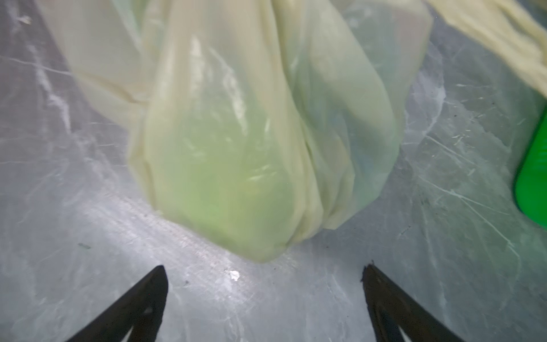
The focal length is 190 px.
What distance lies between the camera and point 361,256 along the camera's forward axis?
0.606 ft

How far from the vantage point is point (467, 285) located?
0.202 m

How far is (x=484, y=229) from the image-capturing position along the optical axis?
0.204m

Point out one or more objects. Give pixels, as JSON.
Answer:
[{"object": "green fruit", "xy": [225, 183]}]

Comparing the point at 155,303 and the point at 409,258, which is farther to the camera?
the point at 409,258

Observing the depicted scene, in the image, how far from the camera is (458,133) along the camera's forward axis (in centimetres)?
20.0

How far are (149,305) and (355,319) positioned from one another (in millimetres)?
189

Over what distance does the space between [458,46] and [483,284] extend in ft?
0.776

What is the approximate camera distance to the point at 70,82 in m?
0.151

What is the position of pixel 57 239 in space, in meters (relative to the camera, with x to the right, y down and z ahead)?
(-0.164, 0.054, 0.150)

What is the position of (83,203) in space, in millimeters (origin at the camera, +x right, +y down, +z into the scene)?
(-146, 29, 152)

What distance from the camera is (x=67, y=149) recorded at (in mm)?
151

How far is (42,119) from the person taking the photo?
0.149 metres

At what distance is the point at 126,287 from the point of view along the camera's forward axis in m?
0.157

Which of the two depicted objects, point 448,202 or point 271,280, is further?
point 448,202

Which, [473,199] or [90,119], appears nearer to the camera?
[90,119]

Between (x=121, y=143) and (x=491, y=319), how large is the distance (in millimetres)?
401

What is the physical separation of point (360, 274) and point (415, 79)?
18.9 centimetres
